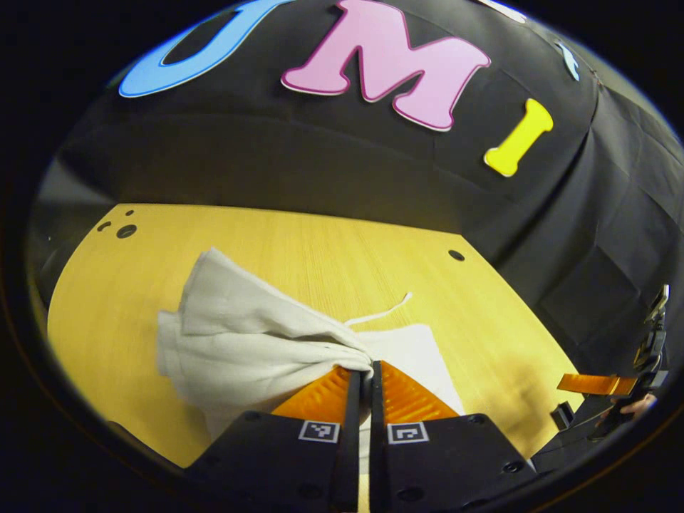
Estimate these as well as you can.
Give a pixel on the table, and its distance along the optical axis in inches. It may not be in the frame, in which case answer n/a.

(313, 249), 18 in

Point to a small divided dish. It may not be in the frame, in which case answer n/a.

n/a

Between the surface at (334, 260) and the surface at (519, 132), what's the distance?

23 in or so.

